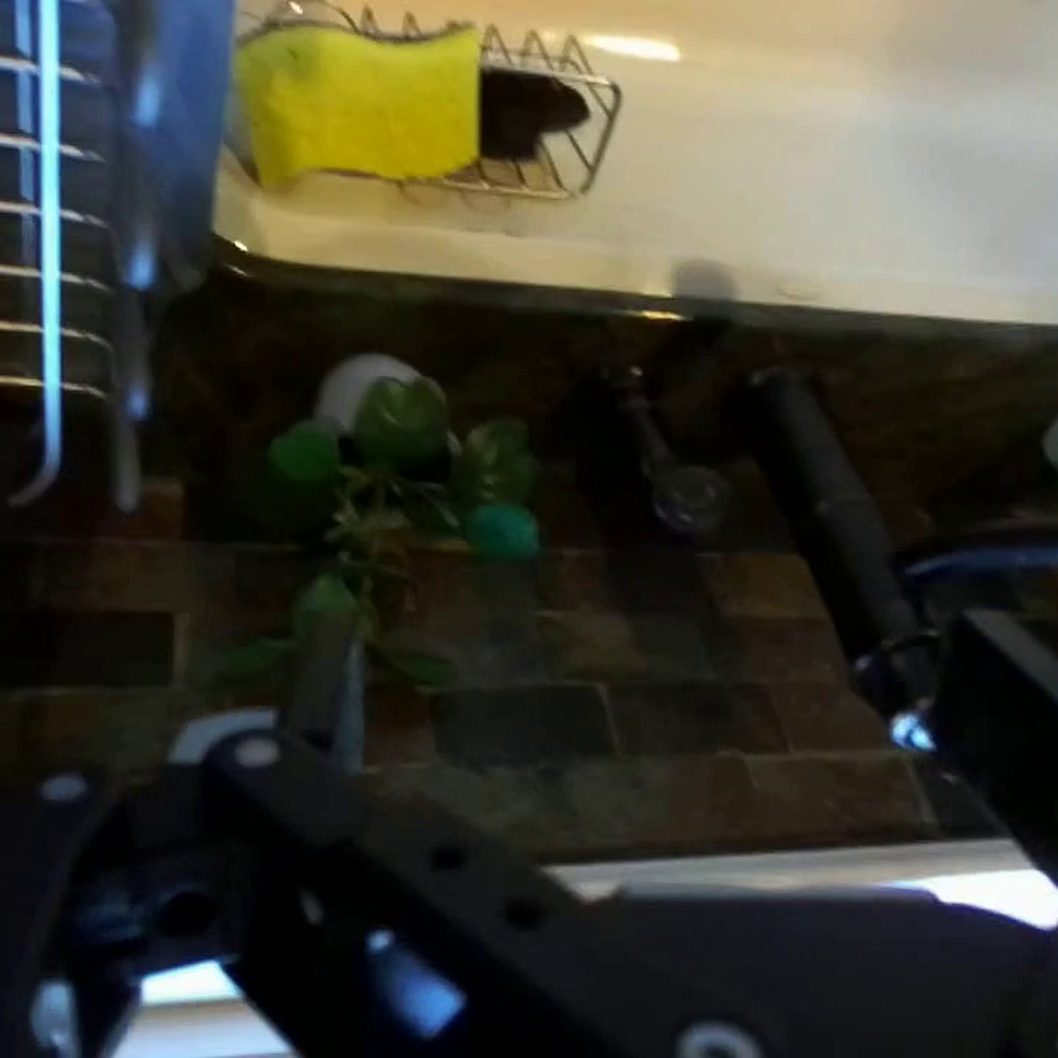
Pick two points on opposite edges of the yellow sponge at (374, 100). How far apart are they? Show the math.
True span ~ 11.7 cm
Edge pixels: (243, 106), (477, 96)
Span in the image = sqrt((477 - 243)**2 + (106 - 96)**2) = 234 px
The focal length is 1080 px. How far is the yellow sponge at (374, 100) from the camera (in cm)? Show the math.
Distance = focal length * true span / span in the image = 1080 * 11.7 / 234 = 54.0 cm
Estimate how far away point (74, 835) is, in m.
0.099
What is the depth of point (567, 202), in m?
0.623
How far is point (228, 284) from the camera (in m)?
0.540
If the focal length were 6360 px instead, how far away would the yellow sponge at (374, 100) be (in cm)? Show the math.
Distance = focal length * true span / span in the image = 6360 * 11.7 / 234 = 318.0 cm
